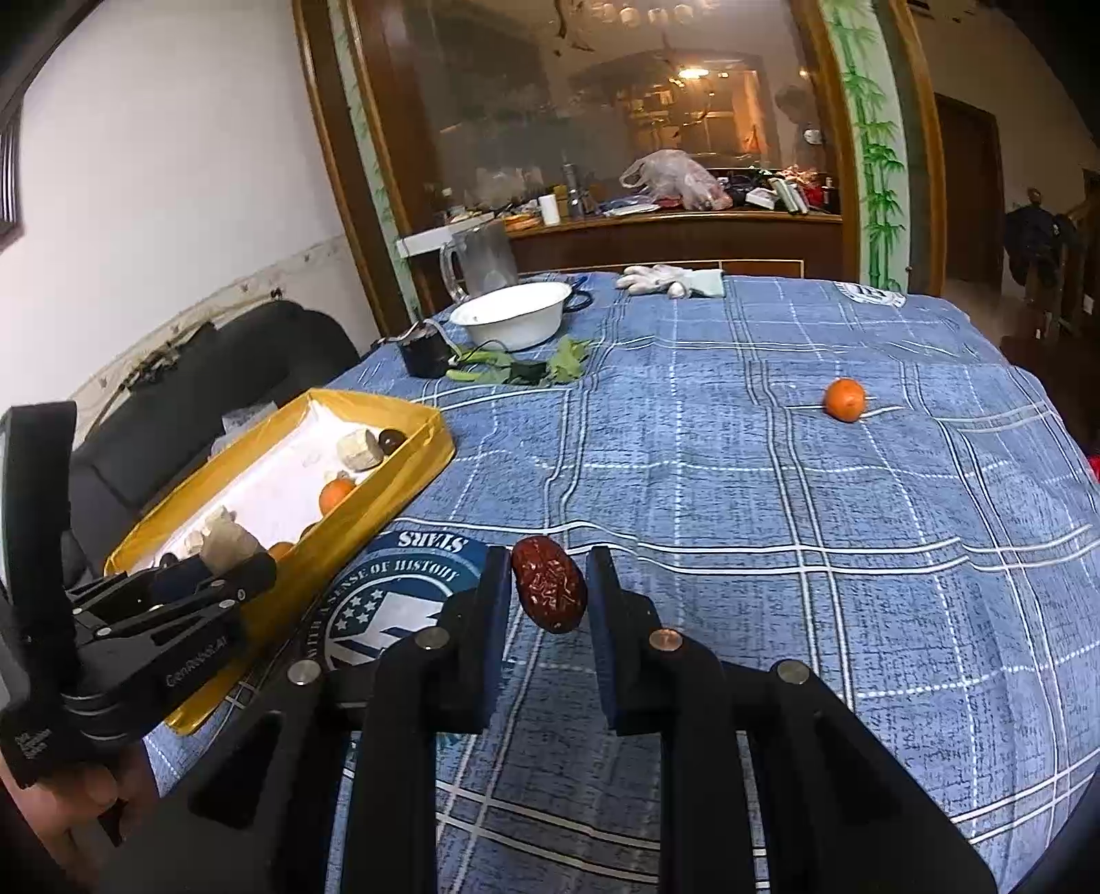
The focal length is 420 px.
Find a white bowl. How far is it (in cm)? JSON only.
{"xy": [517, 318], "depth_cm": 45.0}
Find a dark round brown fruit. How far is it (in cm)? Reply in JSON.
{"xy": [387, 439], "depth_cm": 34.9}
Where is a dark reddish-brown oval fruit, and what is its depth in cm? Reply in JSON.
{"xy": [551, 588], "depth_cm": 11.4}
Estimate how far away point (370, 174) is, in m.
1.173
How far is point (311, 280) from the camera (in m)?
1.337
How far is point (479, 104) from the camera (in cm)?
95.1
